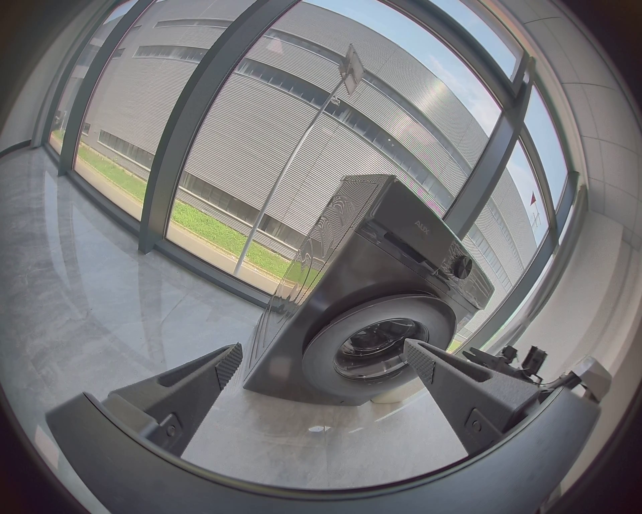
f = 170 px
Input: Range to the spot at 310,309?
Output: Approximately 38.3 cm.
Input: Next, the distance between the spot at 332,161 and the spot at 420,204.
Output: Approximately 59.5 cm.
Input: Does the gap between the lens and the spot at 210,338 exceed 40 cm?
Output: Yes.
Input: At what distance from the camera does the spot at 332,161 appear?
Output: Approximately 76.8 cm.
